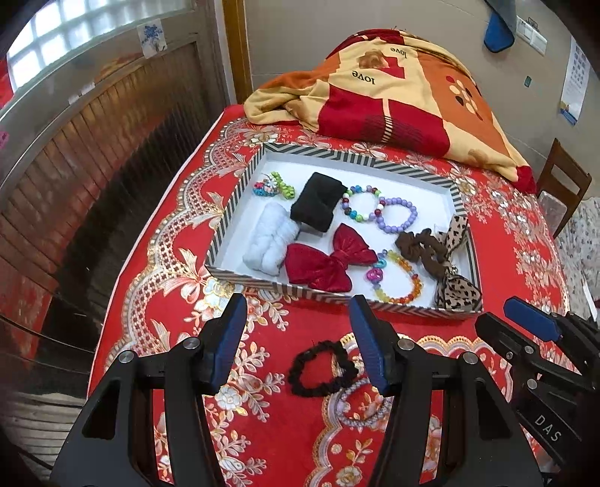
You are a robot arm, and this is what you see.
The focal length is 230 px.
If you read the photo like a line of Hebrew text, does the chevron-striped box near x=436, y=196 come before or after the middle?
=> before
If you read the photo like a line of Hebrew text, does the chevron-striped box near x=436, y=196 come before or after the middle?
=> before
